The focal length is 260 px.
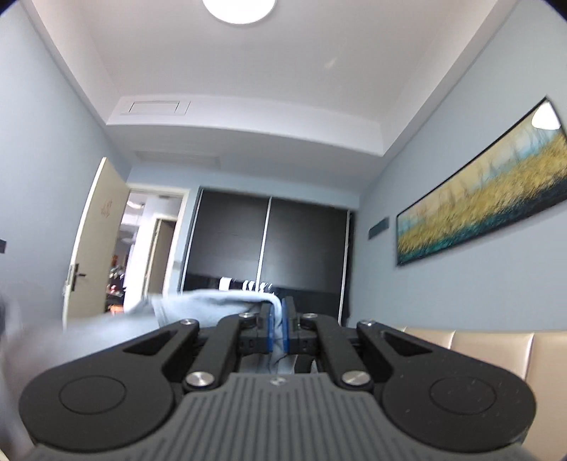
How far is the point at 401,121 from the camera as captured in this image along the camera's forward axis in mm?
1769

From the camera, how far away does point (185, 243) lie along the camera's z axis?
269.6 cm

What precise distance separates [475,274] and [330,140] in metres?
1.57

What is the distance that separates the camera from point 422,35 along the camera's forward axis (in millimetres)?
1147

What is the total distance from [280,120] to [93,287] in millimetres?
2390

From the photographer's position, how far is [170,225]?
3.99m

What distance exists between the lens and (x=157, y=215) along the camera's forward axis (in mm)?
3771

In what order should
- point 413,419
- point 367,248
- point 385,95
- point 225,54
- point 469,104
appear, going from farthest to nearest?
point 367,248 → point 385,95 → point 225,54 → point 469,104 → point 413,419

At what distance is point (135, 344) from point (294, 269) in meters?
2.75

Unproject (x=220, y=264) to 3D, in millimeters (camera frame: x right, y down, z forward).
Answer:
(-608, 265, 2740)

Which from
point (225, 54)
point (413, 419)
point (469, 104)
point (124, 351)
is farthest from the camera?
point (225, 54)

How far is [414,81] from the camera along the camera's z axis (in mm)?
1503

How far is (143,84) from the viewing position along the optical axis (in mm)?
1875

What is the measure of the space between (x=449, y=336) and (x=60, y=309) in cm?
281.2

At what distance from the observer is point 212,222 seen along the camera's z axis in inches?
111.36

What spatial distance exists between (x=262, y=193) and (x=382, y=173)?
130.1 cm

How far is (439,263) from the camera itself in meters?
1.34

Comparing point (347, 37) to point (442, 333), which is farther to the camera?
point (347, 37)

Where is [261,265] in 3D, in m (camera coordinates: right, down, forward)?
(-0.177, 0.279, 2.773)

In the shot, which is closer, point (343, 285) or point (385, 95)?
point (385, 95)

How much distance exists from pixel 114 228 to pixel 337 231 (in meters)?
2.48

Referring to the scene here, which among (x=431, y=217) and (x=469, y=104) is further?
(x=431, y=217)

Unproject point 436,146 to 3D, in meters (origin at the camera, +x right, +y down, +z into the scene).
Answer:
(1.029, -0.604, 1.443)
